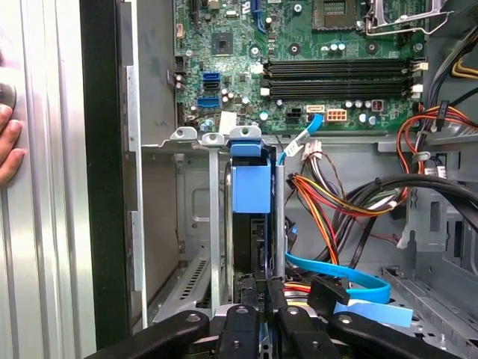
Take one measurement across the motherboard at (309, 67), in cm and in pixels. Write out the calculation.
Real size ≈ 23.3 cm
Edge pixels: (175, 67), (423, 67)
Size in pixels = 423 − 175 = 248 px
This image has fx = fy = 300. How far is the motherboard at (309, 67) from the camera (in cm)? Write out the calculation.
Distance = focal length × real size ÷ size in pixels = 300 × 23.3 ÷ 248 = 28.2 cm
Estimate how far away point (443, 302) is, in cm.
25.0
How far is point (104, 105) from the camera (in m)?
0.149
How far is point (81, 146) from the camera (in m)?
0.332
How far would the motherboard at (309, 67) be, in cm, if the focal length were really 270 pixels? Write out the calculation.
Distance = focal length × real size ÷ size in pixels = 270 × 23.3 ÷ 248 = 25.4 cm
